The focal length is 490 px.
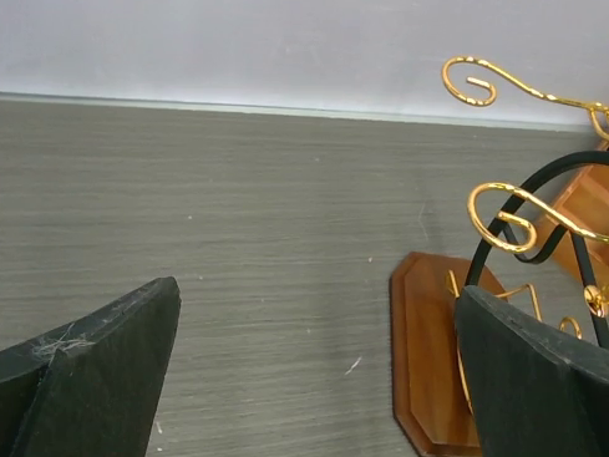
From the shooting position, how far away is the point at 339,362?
1.565 feet

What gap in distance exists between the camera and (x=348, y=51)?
592 mm

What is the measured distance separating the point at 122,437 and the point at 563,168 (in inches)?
14.74

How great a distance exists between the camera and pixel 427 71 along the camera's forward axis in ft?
2.09

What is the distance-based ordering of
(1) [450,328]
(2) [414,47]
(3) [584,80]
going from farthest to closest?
(3) [584,80] → (2) [414,47] → (1) [450,328]

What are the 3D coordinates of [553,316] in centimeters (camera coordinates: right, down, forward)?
(29.0, 10.3, 55.3)

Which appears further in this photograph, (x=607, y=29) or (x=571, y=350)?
(x=607, y=29)

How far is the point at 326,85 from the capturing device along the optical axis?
25.03 inches

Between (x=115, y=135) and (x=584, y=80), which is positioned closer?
(x=115, y=135)

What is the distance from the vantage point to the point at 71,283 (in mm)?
468

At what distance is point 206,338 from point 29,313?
15.9 cm

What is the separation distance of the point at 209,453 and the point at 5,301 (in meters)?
0.23

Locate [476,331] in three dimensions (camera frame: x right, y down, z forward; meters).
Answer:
(0.046, 0.027, 0.128)

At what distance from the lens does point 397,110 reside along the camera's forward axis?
69.5 centimetres

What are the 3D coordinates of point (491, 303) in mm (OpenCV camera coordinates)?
(47, 19, 121)

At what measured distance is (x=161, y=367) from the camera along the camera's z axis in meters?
0.14

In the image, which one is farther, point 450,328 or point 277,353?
point 450,328

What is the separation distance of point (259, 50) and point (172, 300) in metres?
0.49

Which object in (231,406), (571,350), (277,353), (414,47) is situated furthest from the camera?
(414,47)

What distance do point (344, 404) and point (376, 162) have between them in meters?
0.30

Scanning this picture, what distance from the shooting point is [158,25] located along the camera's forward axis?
53.1 centimetres

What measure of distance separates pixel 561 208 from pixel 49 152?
63.1 centimetres

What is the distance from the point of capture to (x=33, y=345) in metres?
0.09
